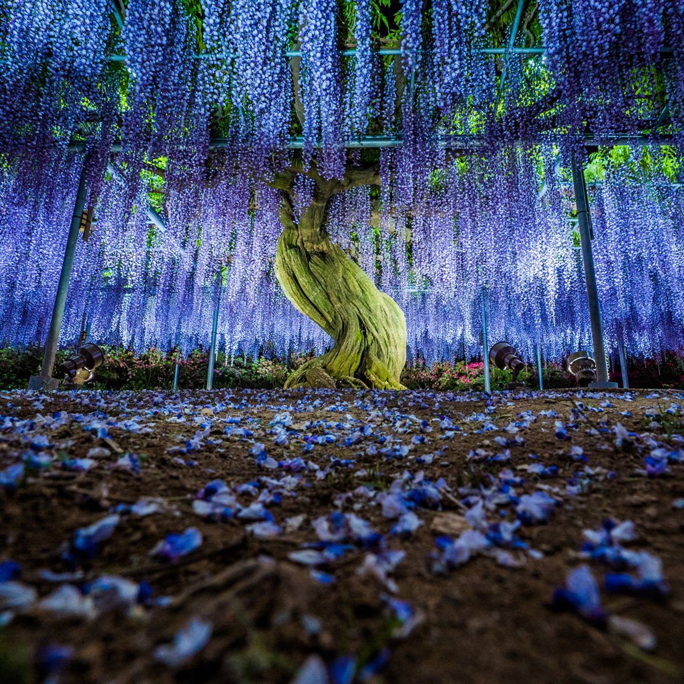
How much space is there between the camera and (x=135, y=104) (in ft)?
16.8

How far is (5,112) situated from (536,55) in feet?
23.7

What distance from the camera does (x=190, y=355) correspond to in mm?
12586

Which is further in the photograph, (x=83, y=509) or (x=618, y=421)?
(x=618, y=421)

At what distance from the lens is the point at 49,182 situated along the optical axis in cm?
590

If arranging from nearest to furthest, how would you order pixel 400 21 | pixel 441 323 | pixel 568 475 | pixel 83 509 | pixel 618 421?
pixel 83 509, pixel 568 475, pixel 618 421, pixel 400 21, pixel 441 323

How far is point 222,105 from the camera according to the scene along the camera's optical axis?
17.5 feet

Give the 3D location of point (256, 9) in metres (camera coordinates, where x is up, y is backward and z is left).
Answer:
(4.10, -4.66, 1.05)

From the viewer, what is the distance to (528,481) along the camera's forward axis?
1.54 meters

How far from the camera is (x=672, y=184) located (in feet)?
22.3

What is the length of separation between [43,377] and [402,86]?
6393 millimetres

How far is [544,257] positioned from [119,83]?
798 centimetres

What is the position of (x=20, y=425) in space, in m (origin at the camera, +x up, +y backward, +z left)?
(-0.45, -2.04, 1.73)

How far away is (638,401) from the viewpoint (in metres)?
3.55

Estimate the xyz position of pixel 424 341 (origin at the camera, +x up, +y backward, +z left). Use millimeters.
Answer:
(10, -11867, -2584)

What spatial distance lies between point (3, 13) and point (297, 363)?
33.8 ft

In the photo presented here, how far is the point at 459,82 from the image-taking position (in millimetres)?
4906

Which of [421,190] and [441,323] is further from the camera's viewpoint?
[441,323]

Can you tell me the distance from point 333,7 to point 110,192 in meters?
5.04

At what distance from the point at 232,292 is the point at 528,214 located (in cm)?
674

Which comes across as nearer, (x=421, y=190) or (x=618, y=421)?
(x=618, y=421)

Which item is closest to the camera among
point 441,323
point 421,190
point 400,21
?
point 400,21

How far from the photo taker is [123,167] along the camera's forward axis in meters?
6.20
